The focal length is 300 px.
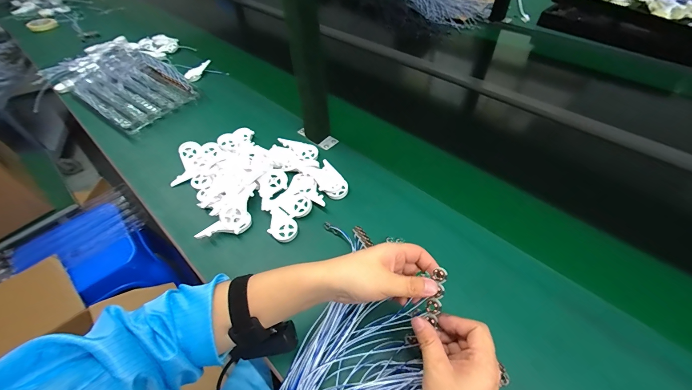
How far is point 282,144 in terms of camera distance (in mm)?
664

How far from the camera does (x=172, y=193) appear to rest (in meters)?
0.607

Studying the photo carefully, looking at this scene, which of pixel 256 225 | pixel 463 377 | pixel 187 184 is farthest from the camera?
pixel 187 184

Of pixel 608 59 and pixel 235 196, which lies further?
pixel 608 59

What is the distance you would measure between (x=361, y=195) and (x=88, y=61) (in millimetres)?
988

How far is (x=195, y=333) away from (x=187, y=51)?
0.995 m

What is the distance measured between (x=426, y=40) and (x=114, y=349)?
128.5 centimetres

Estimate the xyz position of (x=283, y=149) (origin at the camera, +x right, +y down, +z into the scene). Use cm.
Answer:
(-13.4, -9.7, 65.0)

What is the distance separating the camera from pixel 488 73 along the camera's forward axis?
1250 mm

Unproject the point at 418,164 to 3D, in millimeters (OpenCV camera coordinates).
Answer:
(162, -69, 675)

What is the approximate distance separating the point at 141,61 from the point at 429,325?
108.0 centimetres

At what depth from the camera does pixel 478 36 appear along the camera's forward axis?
113.2cm

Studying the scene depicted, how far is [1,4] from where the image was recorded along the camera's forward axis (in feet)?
4.046

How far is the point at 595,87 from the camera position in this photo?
3.626ft

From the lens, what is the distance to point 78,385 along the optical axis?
256mm

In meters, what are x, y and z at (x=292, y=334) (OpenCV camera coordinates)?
(-0.068, 0.178, 0.385)

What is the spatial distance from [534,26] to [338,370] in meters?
1.248

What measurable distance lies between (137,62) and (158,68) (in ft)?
0.318

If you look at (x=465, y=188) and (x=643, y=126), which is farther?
(x=643, y=126)

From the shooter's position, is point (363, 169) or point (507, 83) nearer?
point (363, 169)

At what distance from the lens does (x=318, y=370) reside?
0.381m

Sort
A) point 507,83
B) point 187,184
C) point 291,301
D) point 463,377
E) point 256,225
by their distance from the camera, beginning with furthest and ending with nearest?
point 507,83, point 187,184, point 256,225, point 291,301, point 463,377

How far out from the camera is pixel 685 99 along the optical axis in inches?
37.35
